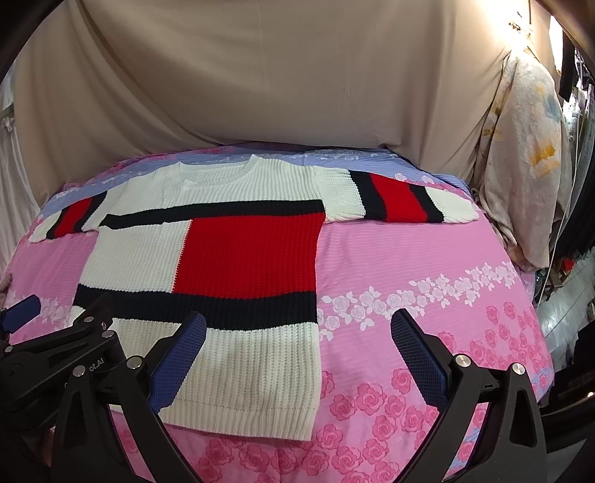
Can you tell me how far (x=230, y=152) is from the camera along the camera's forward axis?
22.58 inches

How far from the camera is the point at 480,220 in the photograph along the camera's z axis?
0.444 metres

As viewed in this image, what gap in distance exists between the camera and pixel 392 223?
0.410 metres

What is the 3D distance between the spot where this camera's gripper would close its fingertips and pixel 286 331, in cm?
14.0

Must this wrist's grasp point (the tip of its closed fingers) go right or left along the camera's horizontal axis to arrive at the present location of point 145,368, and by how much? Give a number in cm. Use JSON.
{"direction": "left", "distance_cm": 5.6}

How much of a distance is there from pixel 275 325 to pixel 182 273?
0.516 ft

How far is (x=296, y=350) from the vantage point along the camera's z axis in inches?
9.48

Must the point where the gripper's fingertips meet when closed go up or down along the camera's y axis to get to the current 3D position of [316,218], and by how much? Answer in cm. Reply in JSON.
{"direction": "up", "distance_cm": 8.5}

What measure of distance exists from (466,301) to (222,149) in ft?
2.216

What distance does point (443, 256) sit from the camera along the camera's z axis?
358 mm

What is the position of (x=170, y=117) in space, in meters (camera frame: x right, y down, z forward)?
(-0.354, -0.362, 0.499)

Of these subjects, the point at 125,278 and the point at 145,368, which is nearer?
the point at 145,368

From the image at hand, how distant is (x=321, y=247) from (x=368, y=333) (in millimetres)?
154

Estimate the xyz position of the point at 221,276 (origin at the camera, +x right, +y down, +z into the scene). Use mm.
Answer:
(-104, 41, 305)

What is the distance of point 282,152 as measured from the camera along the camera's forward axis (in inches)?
22.45

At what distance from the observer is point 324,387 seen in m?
0.222

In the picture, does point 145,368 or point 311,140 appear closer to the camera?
point 145,368

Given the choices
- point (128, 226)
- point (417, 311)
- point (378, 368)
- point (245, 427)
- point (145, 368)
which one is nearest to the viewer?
point (145, 368)

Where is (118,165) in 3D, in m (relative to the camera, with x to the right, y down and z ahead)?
(-0.596, -0.273, 0.565)

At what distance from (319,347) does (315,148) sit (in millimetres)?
527

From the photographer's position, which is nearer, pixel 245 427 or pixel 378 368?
pixel 245 427

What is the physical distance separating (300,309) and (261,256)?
4.05 inches

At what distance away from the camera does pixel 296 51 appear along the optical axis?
357 millimetres

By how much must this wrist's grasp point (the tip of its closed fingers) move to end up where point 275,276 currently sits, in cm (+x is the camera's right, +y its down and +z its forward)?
(-2.9, 0.4, 18.0)

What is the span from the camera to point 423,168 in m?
0.552

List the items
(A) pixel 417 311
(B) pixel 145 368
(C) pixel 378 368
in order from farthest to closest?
(A) pixel 417 311, (C) pixel 378 368, (B) pixel 145 368

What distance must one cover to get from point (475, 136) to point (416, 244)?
0.455m
